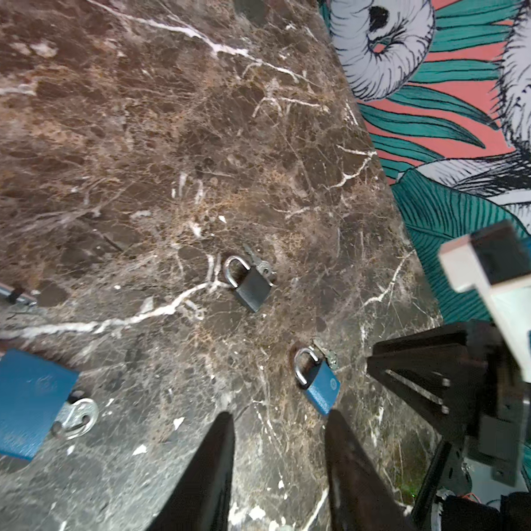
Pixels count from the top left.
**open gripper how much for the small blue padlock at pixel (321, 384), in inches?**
roughly 1.4 inches

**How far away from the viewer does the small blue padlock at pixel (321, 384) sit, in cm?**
29.8 centimeters, roughly.

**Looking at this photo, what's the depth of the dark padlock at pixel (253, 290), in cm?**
It's roughly 27.5 centimeters from the lens.

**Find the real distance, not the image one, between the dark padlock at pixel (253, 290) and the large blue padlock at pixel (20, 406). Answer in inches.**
6.7 inches or so.

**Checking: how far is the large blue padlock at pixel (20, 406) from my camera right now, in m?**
0.158 meters.

